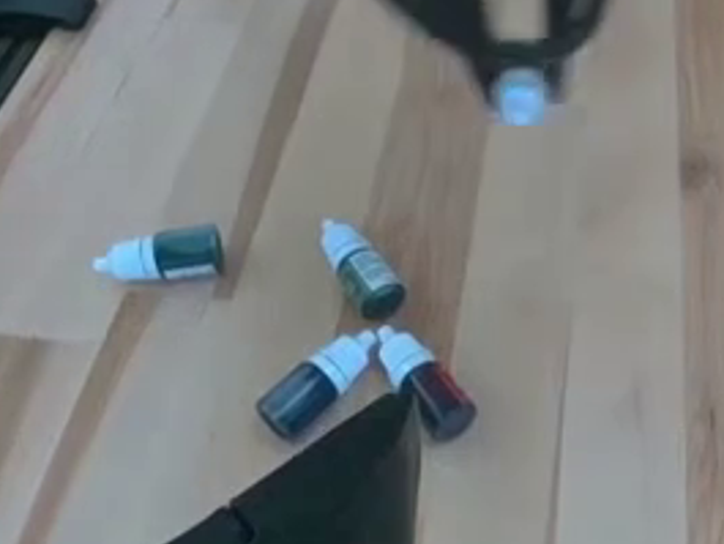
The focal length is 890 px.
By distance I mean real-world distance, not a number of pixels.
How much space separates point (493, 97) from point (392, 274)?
0.078 metres

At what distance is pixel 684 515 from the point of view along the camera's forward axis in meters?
0.286

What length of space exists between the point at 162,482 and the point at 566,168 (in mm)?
209

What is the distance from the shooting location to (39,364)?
0.357m

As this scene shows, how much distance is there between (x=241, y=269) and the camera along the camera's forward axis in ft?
1.225

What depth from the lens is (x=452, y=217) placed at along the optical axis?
378 millimetres

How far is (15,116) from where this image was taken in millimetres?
446

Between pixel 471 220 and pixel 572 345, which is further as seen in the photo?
pixel 471 220

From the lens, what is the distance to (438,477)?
12.09 inches

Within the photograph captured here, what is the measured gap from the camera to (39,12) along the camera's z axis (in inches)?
18.88

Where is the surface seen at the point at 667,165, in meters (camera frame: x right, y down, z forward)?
(0.137, -0.048, 0.382)

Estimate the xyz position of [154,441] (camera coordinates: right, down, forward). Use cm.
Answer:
(-7.2, 6.0, 33.0)

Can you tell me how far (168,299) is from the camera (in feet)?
1.210

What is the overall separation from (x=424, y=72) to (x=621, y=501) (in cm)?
23.3

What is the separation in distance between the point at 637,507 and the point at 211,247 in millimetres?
189

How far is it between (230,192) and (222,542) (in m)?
0.337

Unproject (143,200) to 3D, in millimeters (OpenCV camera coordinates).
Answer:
(-92, -31, 403)

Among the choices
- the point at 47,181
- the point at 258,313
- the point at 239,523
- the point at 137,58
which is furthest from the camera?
the point at 137,58

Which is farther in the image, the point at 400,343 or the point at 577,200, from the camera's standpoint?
the point at 577,200

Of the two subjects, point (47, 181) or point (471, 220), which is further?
point (47, 181)

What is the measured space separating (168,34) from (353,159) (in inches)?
5.39

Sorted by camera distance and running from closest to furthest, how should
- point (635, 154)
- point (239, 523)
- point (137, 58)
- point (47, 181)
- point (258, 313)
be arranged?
point (239, 523) < point (258, 313) < point (635, 154) < point (47, 181) < point (137, 58)

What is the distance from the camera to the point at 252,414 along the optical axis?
1.087 ft
